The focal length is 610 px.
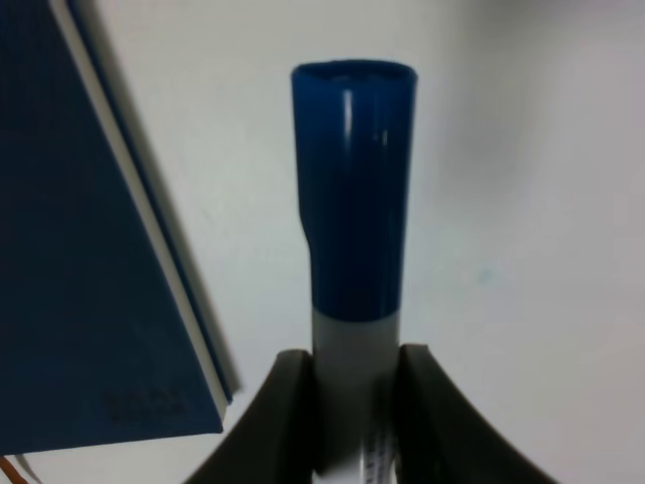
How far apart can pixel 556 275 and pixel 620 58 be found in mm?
94

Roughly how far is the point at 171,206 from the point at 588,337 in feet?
0.66

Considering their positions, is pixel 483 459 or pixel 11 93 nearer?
pixel 483 459

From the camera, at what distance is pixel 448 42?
0.770 feet

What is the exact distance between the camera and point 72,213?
0.26m

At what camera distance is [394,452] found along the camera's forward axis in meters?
0.09

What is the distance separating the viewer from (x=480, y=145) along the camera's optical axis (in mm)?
252

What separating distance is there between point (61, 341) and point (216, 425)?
85 millimetres

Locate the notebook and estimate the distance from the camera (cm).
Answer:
(71, 252), 27.0 cm

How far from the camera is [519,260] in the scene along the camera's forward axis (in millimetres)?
274

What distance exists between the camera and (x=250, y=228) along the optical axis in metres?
0.28

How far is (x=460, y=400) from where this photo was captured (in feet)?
0.32

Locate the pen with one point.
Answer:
(353,192)

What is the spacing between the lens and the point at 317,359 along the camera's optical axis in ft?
0.34

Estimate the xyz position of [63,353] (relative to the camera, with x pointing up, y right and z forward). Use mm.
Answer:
(-52, -127, 296)

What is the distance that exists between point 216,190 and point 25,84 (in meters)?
0.08

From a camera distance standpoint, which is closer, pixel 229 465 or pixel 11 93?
pixel 229 465

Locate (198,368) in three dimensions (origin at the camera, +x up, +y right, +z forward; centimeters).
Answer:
(-5.9, -6.2, 29.4)

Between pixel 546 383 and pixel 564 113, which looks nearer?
pixel 564 113
